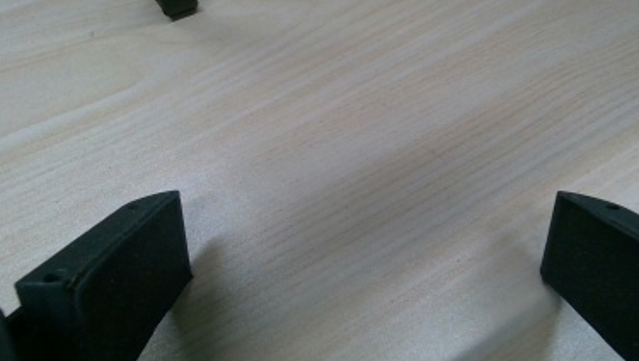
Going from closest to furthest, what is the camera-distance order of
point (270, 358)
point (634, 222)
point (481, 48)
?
point (634, 222)
point (270, 358)
point (481, 48)

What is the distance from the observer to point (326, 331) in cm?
9.3

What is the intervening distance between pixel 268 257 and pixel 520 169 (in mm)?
81

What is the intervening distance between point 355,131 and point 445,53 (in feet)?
0.157

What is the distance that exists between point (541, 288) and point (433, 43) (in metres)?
0.091

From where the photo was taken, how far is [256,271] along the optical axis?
0.331ft

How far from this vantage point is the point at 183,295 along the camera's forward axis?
0.325 ft

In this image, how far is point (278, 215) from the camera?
0.108 meters

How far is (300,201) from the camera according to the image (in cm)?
11.0

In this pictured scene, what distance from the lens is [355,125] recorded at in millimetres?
121

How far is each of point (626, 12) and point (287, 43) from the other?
13.2 cm

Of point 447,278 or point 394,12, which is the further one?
point 394,12

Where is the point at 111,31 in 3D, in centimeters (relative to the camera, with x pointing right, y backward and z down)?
(-7.9, -14.3, -5.6)

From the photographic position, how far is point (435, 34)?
0.138 metres

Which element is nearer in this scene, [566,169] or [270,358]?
[270,358]

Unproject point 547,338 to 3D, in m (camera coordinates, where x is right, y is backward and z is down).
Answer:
(0.058, -0.090, 0.040)

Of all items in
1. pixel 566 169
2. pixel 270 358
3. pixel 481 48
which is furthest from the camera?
pixel 481 48

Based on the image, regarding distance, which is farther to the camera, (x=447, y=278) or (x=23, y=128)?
(x=23, y=128)

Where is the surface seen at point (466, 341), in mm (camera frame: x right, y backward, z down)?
(37, -91, 41)

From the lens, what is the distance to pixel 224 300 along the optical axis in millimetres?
98

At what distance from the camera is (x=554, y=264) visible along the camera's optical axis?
0.087 meters

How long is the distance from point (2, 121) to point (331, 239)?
116 millimetres

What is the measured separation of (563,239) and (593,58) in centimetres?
9.3
